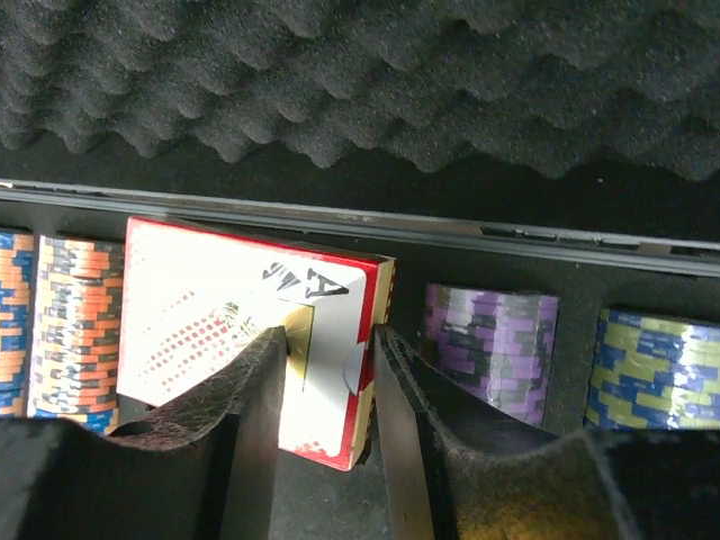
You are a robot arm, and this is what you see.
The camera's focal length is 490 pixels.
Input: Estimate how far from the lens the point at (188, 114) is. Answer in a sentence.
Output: The point at (188, 114) lies at roughly 0.14 m from the camera.
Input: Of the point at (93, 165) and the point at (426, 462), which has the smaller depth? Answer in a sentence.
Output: In the depth comparison of the point at (93, 165) and the point at (426, 462), the closer one is the point at (426, 462).
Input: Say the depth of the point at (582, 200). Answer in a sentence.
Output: From where the picture was taken, the point at (582, 200) is about 0.14 m away.
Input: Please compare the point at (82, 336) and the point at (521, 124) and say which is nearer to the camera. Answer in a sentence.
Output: Comparing the point at (82, 336) and the point at (521, 124), the smaller distance from the camera belongs to the point at (521, 124).
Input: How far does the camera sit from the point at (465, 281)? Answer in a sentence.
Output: The depth of the point at (465, 281) is 0.15 m.
